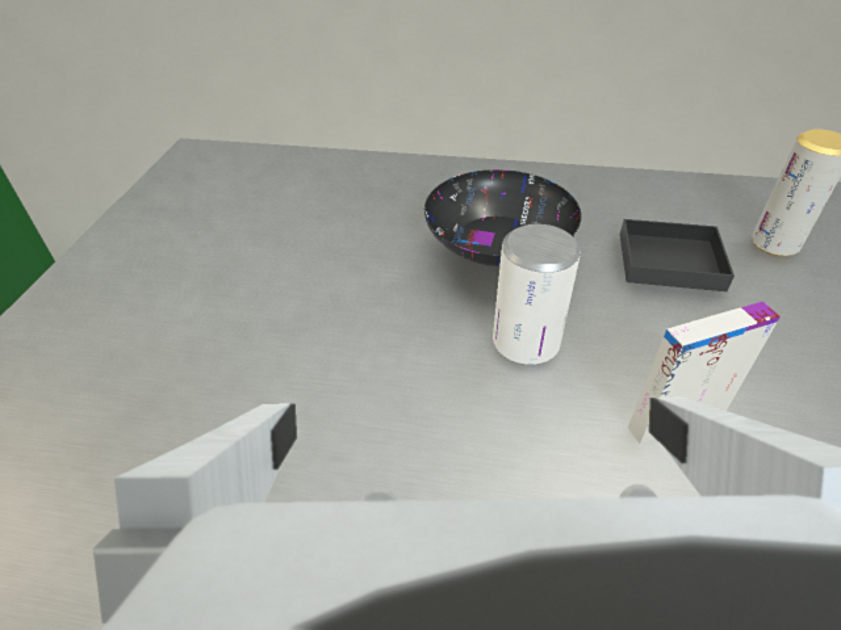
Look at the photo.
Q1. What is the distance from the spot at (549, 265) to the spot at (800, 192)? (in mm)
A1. 342 millimeters.

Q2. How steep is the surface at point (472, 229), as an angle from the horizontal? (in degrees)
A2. 1°.

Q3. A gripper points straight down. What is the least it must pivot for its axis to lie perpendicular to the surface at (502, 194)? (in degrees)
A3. 42°.

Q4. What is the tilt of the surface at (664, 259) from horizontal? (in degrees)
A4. 0°.

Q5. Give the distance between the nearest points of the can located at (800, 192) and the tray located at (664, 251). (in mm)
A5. 46 millimeters.

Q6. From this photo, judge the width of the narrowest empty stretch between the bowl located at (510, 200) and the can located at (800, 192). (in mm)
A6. 211 millimeters.

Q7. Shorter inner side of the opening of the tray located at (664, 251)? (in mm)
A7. 88 millimeters.

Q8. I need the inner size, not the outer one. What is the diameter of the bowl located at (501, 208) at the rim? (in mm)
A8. 176 millimeters.

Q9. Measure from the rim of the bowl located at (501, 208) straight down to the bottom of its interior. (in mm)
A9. 43 millimeters.

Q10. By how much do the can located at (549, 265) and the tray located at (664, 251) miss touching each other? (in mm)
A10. 120 millimeters.

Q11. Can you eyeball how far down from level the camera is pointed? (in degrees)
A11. 43°.

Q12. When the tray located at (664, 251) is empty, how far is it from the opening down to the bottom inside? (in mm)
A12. 20 millimeters.

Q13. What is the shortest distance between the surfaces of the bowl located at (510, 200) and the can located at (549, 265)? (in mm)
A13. 44 millimeters.

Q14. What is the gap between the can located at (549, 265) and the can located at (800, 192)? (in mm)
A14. 293 millimeters.

